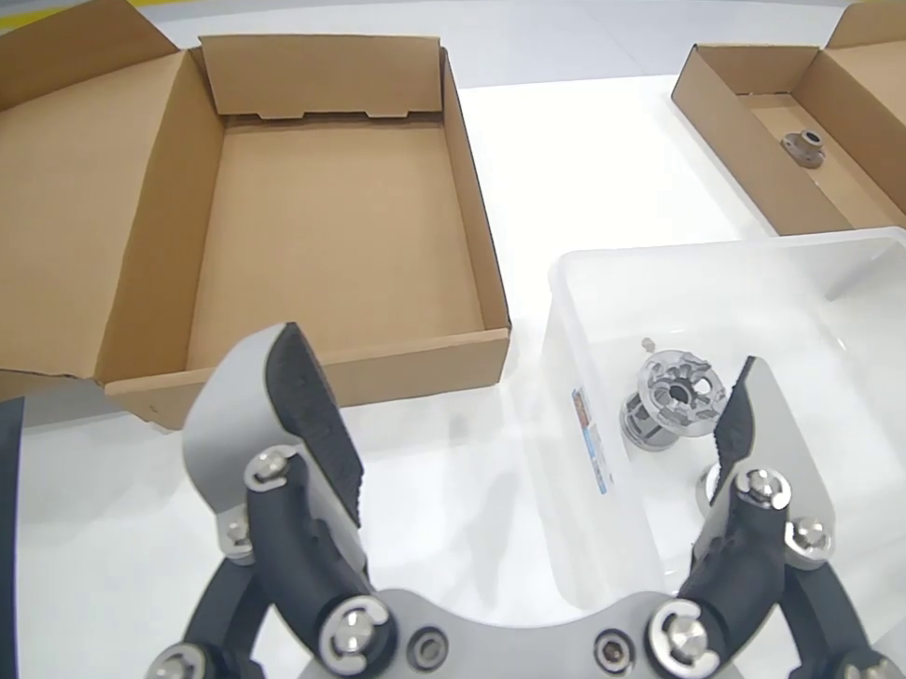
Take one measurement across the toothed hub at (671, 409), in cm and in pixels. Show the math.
Real size ≈ 7.1 cm
Edge pixels: (653, 451), (696, 357)
Size in the image = sqrt((696 - 653)^2 + (451 - 357)^2) = 103 px
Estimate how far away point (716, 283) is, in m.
0.324
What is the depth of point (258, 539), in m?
0.075
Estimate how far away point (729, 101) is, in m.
0.442
